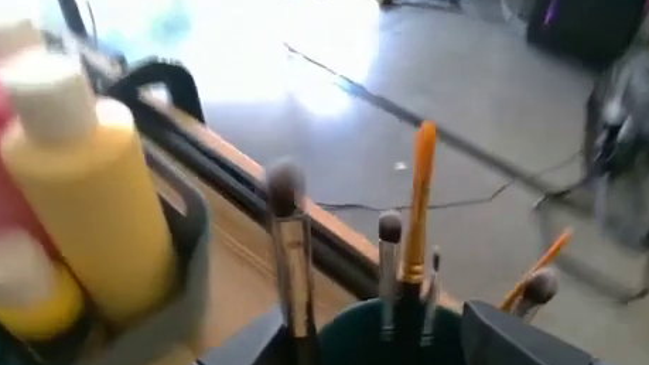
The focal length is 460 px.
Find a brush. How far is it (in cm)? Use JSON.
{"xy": [388, 222], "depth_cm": 16.0}
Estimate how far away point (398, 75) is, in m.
2.183
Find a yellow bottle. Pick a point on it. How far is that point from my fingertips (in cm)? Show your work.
Where the fingertips would meet: pixel (387, 318), depth ~ 10.9 cm
Yellow bottle: pixel (71, 146), depth ~ 17.2 cm
Ahead = object depth - fingertip depth = 17.2 - 10.9 = 6.3 cm
Right of the fingertips ~ -11.3 cm
Down from the fingertips ~ -5.4 cm
Straight-line distance = sqrt(ahead**2 + right**2 + down**2) = sqrt(6.3**2 + (-11.3)**2 + (-5.4)**2) = 14.0 cm
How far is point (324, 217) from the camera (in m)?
0.327
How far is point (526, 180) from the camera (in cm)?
173.3
